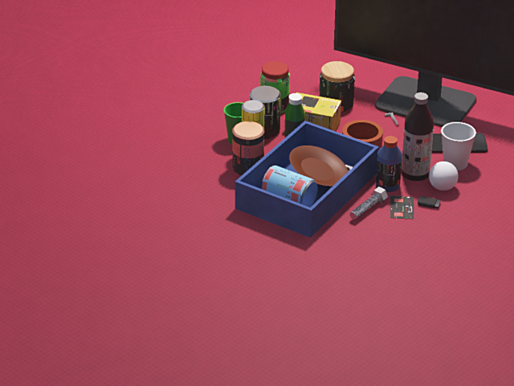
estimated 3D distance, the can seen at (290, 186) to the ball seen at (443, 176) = 1 foot
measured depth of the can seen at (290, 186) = 12 feet
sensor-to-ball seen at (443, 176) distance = 12 feet
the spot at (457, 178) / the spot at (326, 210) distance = 1 foot
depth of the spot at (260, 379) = 11 feet
